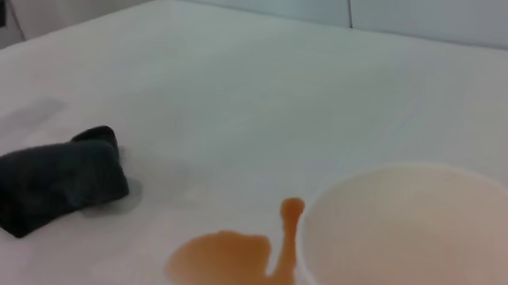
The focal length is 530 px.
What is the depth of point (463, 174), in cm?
30.6
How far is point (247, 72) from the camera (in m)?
0.523
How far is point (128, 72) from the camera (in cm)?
57.1
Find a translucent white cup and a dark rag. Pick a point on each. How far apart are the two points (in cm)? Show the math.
Translucent white cup: at (414, 231), depth ~ 27.4 cm
Dark rag: at (41, 183), depth ~ 34.0 cm
Difference in the image plane ~ 21.9 cm
Depth difference = 34.0 - 27.4 = 6.6 cm
Straight-line distance = sqrt(difference in the image plane**2 + depth difference**2) = sqrt(21.9**2 + 6.6**2) = 22.9 cm
